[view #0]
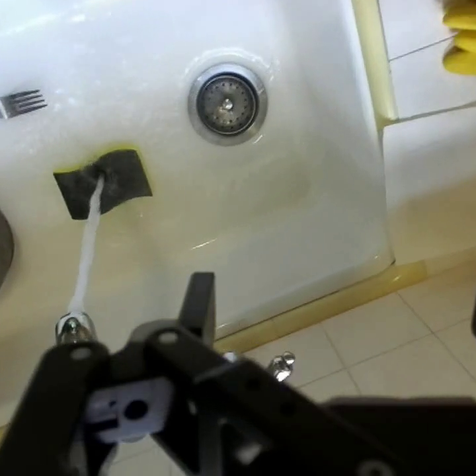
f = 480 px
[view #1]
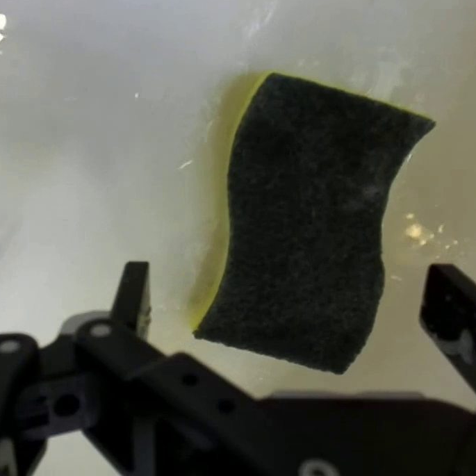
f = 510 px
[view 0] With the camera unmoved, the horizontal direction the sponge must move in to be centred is right.
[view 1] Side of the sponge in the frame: right.
